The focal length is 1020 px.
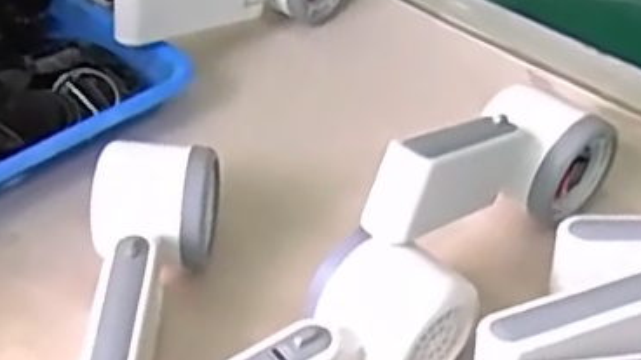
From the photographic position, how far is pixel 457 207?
1.523 ft

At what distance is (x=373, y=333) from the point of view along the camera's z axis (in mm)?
416

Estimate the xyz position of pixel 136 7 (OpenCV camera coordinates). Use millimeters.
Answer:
(-106, -100, 586)

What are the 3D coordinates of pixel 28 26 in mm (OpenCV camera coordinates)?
(-187, -98, 642)

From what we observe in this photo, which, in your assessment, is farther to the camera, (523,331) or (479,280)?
(479,280)

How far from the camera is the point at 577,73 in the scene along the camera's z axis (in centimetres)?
63.5

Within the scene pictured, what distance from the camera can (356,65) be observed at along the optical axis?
648 millimetres

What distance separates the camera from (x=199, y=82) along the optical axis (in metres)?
0.61

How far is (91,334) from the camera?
1.329 feet

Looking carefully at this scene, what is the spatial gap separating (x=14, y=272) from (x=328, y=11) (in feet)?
0.96

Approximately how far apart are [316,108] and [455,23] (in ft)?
0.42

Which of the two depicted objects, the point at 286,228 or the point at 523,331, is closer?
the point at 523,331

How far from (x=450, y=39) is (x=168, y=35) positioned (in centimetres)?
18.1

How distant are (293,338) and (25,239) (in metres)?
0.18

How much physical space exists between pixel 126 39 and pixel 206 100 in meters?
0.06

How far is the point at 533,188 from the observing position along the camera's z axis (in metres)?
0.50

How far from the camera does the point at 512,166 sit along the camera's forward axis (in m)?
0.50

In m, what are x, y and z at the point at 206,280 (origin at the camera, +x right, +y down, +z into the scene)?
(-0.056, 0.050, 0.497)

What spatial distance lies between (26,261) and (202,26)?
0.671ft

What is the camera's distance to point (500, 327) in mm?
420
